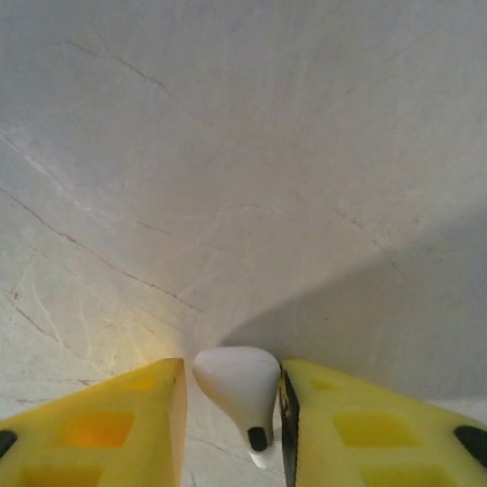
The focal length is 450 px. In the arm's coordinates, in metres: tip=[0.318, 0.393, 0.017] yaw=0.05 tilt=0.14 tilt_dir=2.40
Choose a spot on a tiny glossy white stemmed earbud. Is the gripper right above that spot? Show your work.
Tiny glossy white stemmed earbud: at (238, 385)
Where the gripper would land: (232, 382)
Error right in the image ~ 0.002 m
Error up in the image ~ 0.007 m
Image right, in the arm's axes = (cos(yaw), sin(yaw)) = (cos(0.05), sin(0.05)) = (0.999, 0.050)
Image up, in the arm's axes = (-sin(yaw), cos(yaw)) = (-0.050, 0.999)
Move = error right * image right + error up * image up = 0.002 * (0.999, 0.050) + 0.007 * (-0.050, 0.999) = (0.002, 0.007) m
Goal = tip + move = (0.318, 0.393) + (0.002, 0.007) = (0.320, 0.400) m
Length of the move = sqrt(0.002**2 + 0.007**2) = 0.007 m
Lined up (within 0.02 m)? 0.007 < 0.02, so yes
